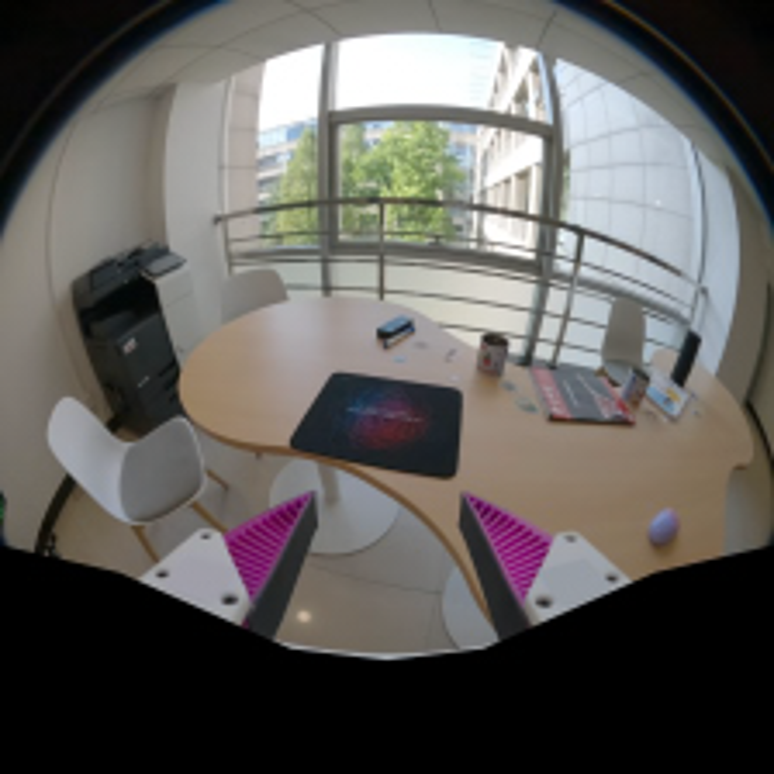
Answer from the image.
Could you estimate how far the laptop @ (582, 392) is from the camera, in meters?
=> Somewhere near 0.654 m.
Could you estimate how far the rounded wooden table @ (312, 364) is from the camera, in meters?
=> Somewhere near 0.746 m.
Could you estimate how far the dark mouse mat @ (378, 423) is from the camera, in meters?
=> Somewhere near 0.571 m.
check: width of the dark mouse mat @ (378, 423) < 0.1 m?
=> No
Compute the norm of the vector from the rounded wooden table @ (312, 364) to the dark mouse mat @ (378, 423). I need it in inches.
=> Close to 10.8 in.
